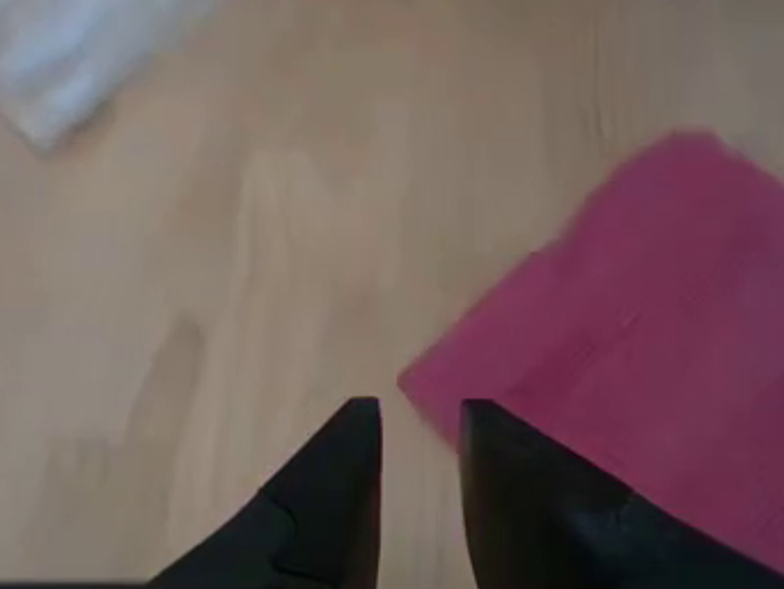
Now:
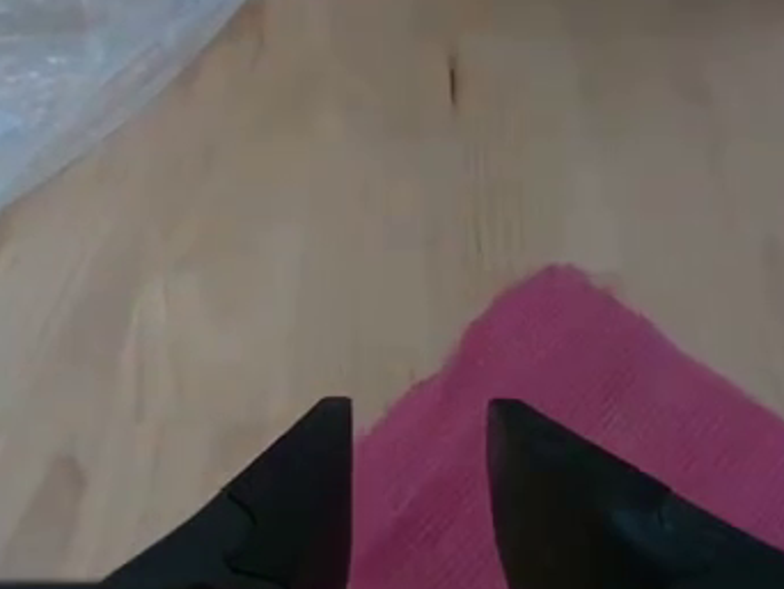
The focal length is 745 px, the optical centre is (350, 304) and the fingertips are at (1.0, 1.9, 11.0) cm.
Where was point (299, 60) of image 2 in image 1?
out of view
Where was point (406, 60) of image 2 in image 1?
out of view
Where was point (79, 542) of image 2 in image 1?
[201, 399]
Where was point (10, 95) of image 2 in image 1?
out of view
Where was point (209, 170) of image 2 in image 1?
[311, 46]
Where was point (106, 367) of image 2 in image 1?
[219, 240]
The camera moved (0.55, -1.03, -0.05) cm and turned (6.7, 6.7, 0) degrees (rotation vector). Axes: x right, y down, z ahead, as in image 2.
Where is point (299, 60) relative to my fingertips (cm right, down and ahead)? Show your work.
In image 1: out of view, so can't triangulate
Estimated depth ~ 25.5 cm
Right of the camera = (x - centre x) * depth / focal length = (299 - 350) * 25.5 / 745 = -1.7 cm
Down from the camera = (y - centre y) * depth / focal length = (60 - 304) * 25.5 / 745 = -8.4 cm
From the fingertips = (right, down, depth) - fingertips = (-1.7, -8.4, 25.5) - (1.0, 1.9, 11.0) = (-2.7, -10.3, 14.5) cm
Between the fingers? no
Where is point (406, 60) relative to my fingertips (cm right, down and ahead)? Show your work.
In image 1: out of view, so can't triangulate
Estimated depth ~ 25.4 cm
Right of the camera = (x - centre x) * depth / focal length = (406 - 350) * 25.4 / 745 = 1.9 cm
Down from the camera = (y - centre y) * depth / focal length = (60 - 304) * 25.4 / 745 = -8.3 cm
From the fingertips = (right, down, depth) - fingertips = (1.9, -8.3, 25.4) - (1.0, 1.9, 11.0) = (0.9, -10.2, 14.4) cm
Between the fingers? no
